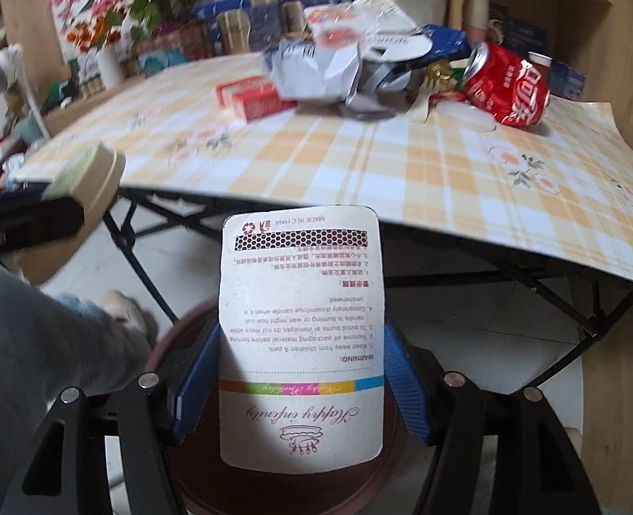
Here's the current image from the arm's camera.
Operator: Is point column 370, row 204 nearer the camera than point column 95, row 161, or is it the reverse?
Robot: Point column 95, row 161
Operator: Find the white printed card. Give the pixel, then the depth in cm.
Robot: column 301, row 340, 10.5 cm
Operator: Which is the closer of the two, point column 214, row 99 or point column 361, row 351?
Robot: Point column 361, row 351
